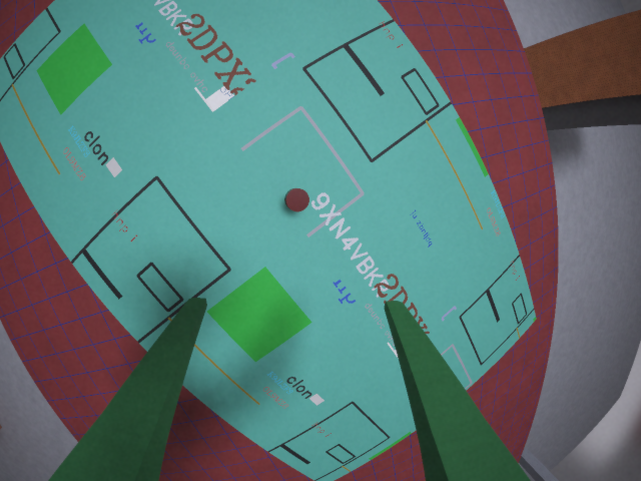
- dist the spot at pixel <85, 320> to the cap near <296, 199>: 8.6 inches
- distance from camera to the cap near <296, 199>: 8.6 inches
- range to the spot at pixel <301, 264>: 9.4 inches
- viewer distance to the spot at pixel <473, 357>: 12.1 inches
- nearer of the spot at pixel <587, 228> and the spot at pixel <97, 265>: the spot at pixel <97, 265>
- the spot at pixel <85, 320> camera distance: 8.1 inches
- nearer item, the spot at pixel <554, 96> vs the spot at pixel <385, 251>: the spot at pixel <385, 251>
- est. distance the spot at pixel <385, 251> to the spot at pixel <587, 228>: 85.8 inches
